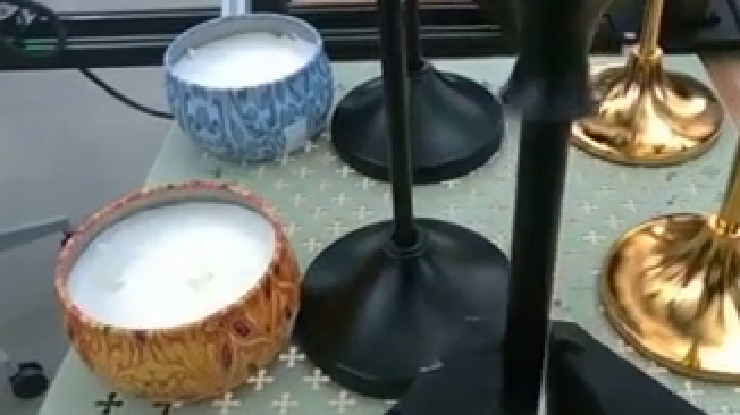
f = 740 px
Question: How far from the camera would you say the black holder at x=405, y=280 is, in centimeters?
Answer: 20.7 centimetres

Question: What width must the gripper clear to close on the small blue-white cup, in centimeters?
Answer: 5.9 centimetres

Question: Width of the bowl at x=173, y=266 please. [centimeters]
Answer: 5.8 centimetres

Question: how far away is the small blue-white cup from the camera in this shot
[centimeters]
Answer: 26.1 centimetres

